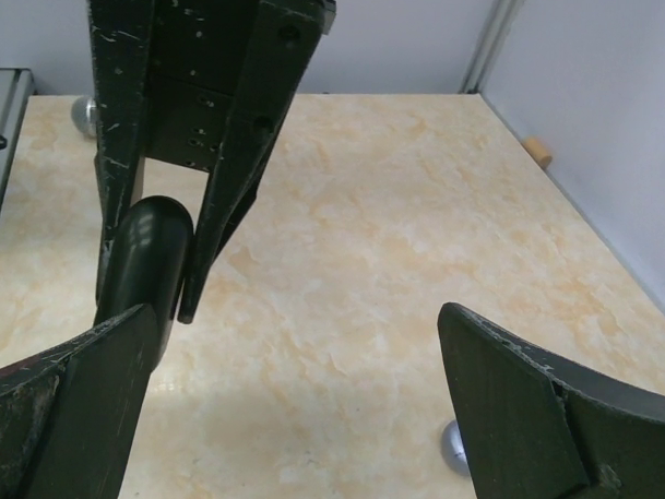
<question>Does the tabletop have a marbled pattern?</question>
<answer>Yes, it does.</answer>
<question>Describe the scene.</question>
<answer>A cream and tan marbled surface is bordered by pale walls, with dark gripper parts in the foreground. A dark, glossy, rounded object sits between two dark prongs on the left. Silvery round objects are partly visible at the upper left and lower right, and a small tan piece lies by the right wall.</answer>
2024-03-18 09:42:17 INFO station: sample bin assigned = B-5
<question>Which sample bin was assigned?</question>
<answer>The assigned sample bin was B-5.</answer>
<question>Looking at this photo, would you say the point at [410, 177] is nearer to the camera than the point at [76, 269]?</question>
<answer>no</answer>
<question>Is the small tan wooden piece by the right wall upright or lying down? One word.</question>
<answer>Lying</answer>
<question>Order the point at [70, 173] and the point at [144, 252] by distance to the camera: which is closest?</question>
<answer>point at [144, 252]</answer>
<question>Order the point at [48, 179] and the point at [473, 432] by distance to the camera: which is closest?</question>
<answer>point at [473, 432]</answer>
